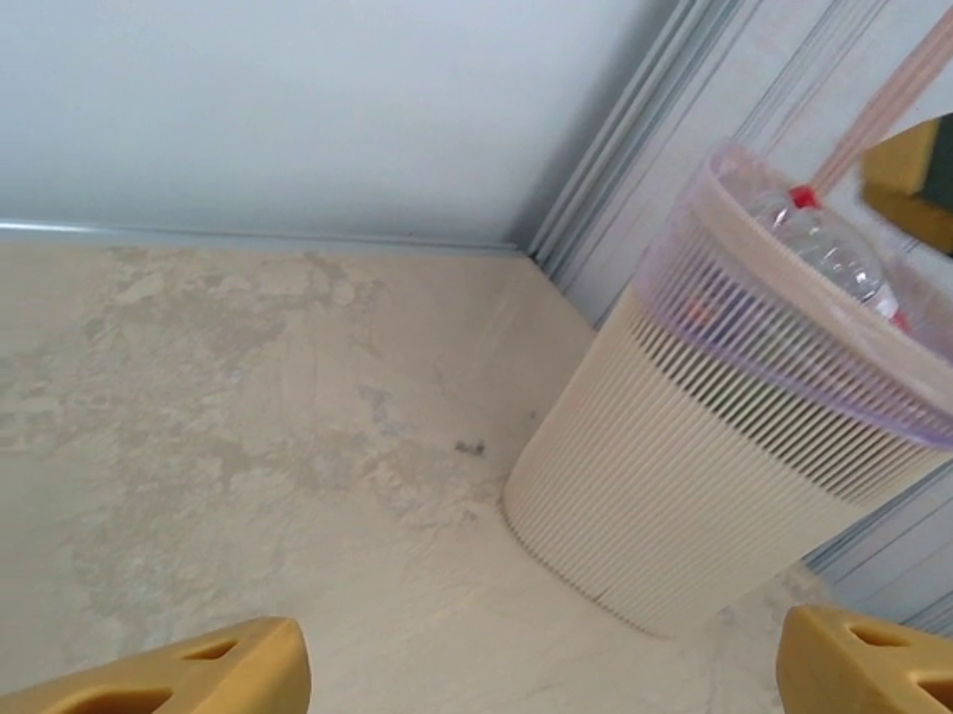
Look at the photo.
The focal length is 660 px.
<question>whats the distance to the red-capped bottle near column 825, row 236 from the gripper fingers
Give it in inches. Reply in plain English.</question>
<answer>Right now, the red-capped bottle near column 825, row 236 is 14 inches from the gripper tips.</answer>
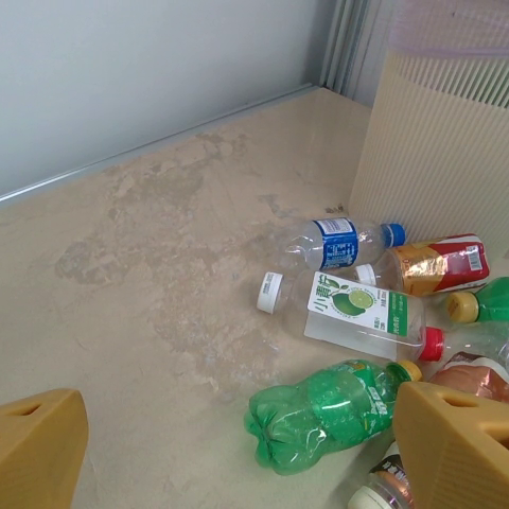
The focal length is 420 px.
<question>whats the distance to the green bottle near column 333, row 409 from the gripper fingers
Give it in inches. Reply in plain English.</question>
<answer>Right now, the green bottle near column 333, row 409 is 9 inches from the gripper tips.</answer>
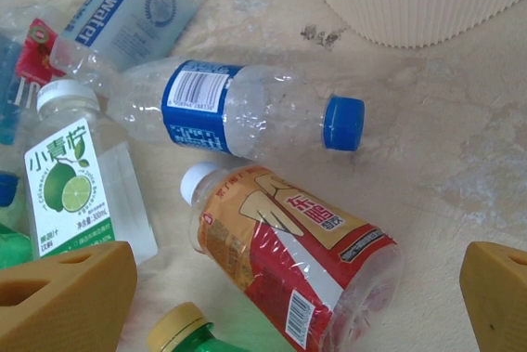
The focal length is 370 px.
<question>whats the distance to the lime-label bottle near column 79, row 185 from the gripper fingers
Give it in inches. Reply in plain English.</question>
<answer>Right now, the lime-label bottle near column 79, row 185 is 8 inches from the gripper tips.</answer>
